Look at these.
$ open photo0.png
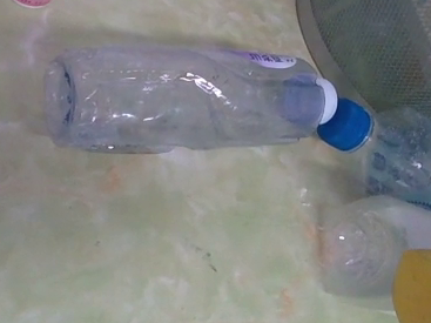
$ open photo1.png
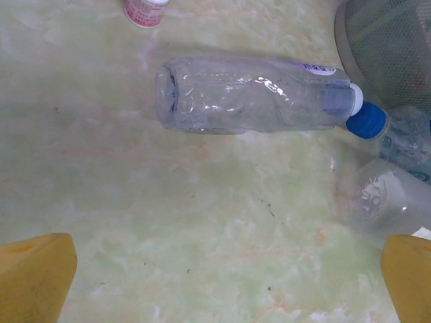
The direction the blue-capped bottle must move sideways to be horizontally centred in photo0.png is left.
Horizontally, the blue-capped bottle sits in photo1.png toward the right.
